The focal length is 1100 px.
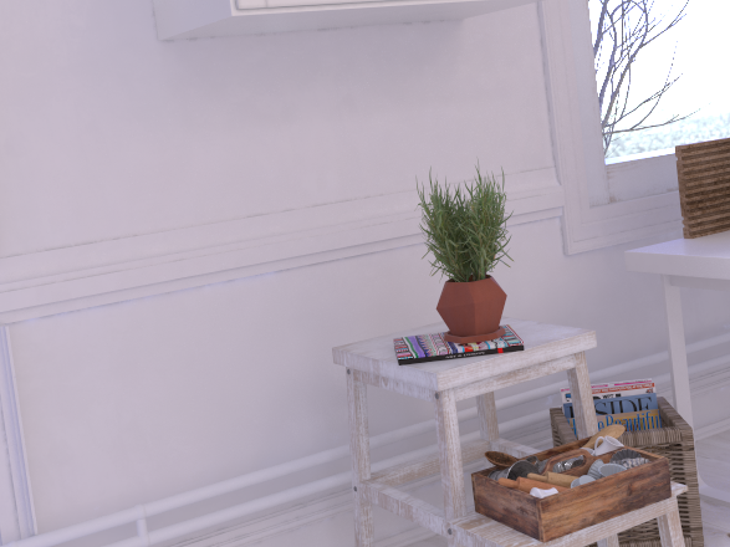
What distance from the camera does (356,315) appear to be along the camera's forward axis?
264 centimetres

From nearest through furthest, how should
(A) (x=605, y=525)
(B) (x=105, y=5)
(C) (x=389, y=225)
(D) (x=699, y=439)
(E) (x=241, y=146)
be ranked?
(A) (x=605, y=525) < (B) (x=105, y=5) < (E) (x=241, y=146) < (C) (x=389, y=225) < (D) (x=699, y=439)

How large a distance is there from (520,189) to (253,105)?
79cm

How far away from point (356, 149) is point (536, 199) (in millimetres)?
548

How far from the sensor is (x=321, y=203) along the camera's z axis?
2.58 meters

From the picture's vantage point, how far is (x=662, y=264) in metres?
2.60

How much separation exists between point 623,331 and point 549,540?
1.25 metres

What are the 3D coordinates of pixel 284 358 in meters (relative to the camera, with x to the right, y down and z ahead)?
(-0.19, 0.19, 2.55)

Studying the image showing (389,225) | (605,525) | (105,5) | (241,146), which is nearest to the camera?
(605,525)

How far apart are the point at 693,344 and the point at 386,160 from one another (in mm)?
1114

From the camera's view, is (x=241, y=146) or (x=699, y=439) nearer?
(x=241, y=146)

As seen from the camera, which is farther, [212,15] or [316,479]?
[316,479]

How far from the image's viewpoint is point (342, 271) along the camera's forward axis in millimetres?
2618

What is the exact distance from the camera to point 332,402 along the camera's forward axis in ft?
8.62

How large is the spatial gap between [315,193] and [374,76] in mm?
326

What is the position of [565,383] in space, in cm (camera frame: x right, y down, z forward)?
(52, 29, 291)

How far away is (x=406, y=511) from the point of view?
7.41 feet

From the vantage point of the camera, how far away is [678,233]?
3.19 meters

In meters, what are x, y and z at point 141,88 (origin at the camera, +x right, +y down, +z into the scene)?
(-0.48, -0.39, 2.33)

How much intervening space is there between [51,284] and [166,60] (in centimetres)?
54

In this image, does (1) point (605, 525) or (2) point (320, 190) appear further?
(2) point (320, 190)

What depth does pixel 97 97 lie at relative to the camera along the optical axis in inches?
89.9

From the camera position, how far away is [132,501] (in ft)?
7.83
